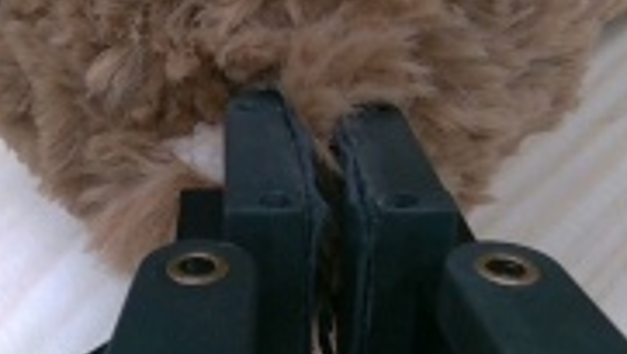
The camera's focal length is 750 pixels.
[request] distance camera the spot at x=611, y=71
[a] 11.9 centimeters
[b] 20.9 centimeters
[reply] b
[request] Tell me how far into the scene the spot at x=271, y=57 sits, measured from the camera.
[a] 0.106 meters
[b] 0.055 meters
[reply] a
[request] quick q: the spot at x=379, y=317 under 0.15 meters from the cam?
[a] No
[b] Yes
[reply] b
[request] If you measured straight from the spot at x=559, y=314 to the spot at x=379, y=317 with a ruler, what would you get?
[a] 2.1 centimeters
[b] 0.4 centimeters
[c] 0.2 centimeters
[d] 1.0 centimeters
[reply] a
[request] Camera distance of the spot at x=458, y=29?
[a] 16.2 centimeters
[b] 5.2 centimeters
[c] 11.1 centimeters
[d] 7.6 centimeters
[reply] c
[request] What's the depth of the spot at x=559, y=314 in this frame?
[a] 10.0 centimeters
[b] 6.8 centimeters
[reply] b
